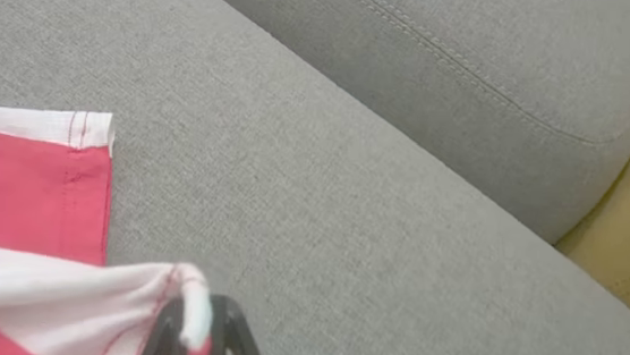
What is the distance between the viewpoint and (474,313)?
28.7 centimetres

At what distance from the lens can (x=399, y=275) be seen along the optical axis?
0.280 meters

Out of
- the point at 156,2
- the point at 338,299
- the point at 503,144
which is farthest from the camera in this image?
the point at 503,144

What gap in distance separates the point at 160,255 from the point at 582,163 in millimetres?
372

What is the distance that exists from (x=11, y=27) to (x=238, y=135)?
0.125 m

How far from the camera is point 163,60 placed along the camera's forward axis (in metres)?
0.297

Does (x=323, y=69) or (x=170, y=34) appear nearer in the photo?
(x=170, y=34)

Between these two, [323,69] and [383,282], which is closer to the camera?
[383,282]

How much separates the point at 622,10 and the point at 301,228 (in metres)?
0.409

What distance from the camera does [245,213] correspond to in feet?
0.857

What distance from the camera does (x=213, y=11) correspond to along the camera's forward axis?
13.59 inches

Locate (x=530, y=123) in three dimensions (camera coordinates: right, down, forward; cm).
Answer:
(15.7, -3.7, 47.0)

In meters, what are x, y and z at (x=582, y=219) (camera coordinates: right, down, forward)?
(0.224, 0.039, 0.532)

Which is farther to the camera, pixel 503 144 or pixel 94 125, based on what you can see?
pixel 503 144

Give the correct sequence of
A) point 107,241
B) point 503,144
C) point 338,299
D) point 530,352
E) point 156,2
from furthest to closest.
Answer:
point 503,144 → point 156,2 → point 530,352 → point 338,299 → point 107,241

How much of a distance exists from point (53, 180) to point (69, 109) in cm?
4.4

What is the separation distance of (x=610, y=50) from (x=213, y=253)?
40.6 cm

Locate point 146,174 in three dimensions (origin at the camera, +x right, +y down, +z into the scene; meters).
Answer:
(-0.076, -0.003, 0.250)

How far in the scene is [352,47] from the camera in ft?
1.542

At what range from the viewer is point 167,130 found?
270mm

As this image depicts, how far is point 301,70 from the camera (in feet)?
1.157

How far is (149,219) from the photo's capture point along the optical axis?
0.775 feet

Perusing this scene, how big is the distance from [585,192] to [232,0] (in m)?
0.320
